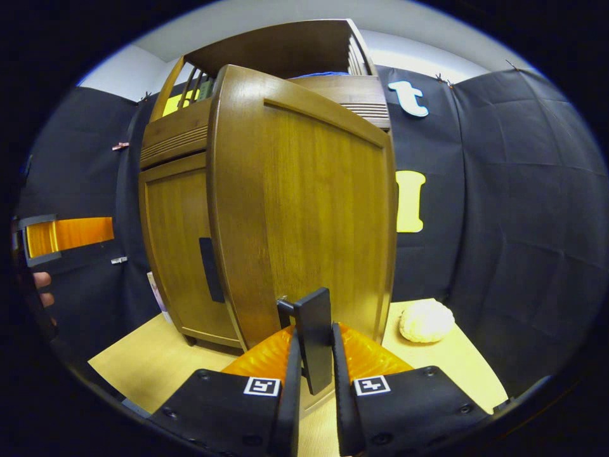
> Check whether the distance from the camera to the spot at pixel (x=257, y=89) exceeds 8 centimetres. (yes/no)
Yes
> The spot at pixel (x=378, y=197) and the spot at pixel (x=214, y=139): which one is nearer to the camera? Tell me briefly.
Looks like the spot at pixel (x=214, y=139).
> Depth check: which is nearer the camera, the spot at pixel (x=398, y=249) or the spot at pixel (x=193, y=295)? Answer in a sentence.
The spot at pixel (x=193, y=295) is nearer the lens.
> Say whether the spot at pixel (x=415, y=235) is located less than 200 centimetres from the camera that shot this. (yes/no)
Yes
> distance from camera to the spot at pixel (x=263, y=351)? No need to be exact. Answer in a sentence.
The depth is 10 centimetres.
> how far between the spot at pixel (x=214, y=139) and the spot at pixel (x=398, y=249)
No need to be exact. Tell me briefly.
101 centimetres
